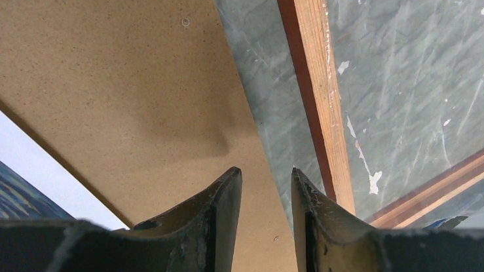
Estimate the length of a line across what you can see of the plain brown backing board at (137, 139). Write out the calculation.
True size ~ 8.8 cm
Endpoints: (63, 164), (247, 103)
Size in pixels = sqrt((247 - 63)**2 + (164 - 103)**2) = 194 px
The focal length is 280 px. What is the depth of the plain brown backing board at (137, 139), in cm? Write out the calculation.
Depth = focal length * true size / size in pixels = 280 * 8.8 / 194 = 12.7 cm
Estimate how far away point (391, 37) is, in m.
0.17
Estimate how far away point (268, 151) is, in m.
0.18
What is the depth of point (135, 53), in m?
0.11
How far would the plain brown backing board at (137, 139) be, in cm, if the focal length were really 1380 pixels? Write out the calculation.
Depth = focal length * true size / size in pixels = 1380 * 8.8 / 194 = 62.6 cm
